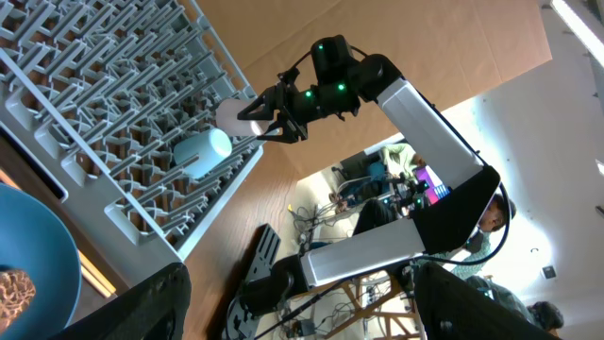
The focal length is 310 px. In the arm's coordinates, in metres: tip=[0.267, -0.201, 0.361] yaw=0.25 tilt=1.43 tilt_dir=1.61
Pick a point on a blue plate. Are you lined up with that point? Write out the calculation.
Blue plate: at (39, 250)
Where the gripper would land if lowered vertically: below the image
Error right in the image ≈ -0.001 m
Error up in the image ≈ 0.142 m
Image right, in the arm's axes = (cos(yaw), sin(yaw)) = (cos(0.25), sin(0.25)) = (0.969, 0.247)
Image up, in the arm's axes = (-sin(yaw), cos(yaw)) = (-0.247, 0.969)
Move = error right × image right + error up × image up = -0.001 × (0.969, 0.247) + 0.142 × (-0.247, 0.969) = (-0.036, 0.137) m
Target = tip + move = (0.267, -0.201) + (-0.036, 0.137) = (0.231, -0.064) m
Distance to move = √((-0.036)² + 0.137²) = 0.142 m
Lined up (within 0.02 m)? 0.142 ≥ 0.02, so no
